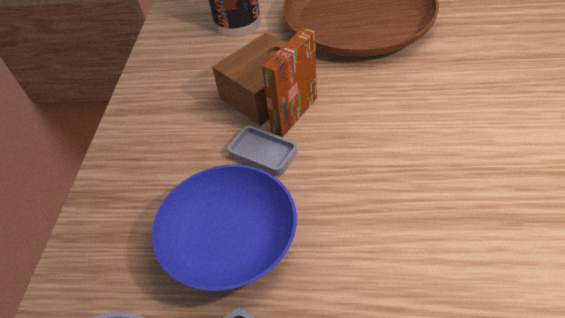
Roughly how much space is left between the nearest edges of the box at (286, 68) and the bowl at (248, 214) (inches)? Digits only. 2.8
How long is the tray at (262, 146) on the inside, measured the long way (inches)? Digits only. 2.5
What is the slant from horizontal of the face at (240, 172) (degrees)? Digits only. 61
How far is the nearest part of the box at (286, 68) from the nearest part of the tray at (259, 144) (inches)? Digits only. 0.3
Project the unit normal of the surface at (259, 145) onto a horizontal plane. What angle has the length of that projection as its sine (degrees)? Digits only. 0
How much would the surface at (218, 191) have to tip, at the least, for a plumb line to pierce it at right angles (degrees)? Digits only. 37
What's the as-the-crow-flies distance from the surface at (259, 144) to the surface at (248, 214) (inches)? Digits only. 3.7
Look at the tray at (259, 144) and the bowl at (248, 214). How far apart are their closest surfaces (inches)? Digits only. 0.9
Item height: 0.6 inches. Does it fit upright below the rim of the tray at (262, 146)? Nope
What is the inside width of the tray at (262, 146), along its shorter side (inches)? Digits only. 1.5
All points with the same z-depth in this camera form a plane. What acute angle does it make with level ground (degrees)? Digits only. 40
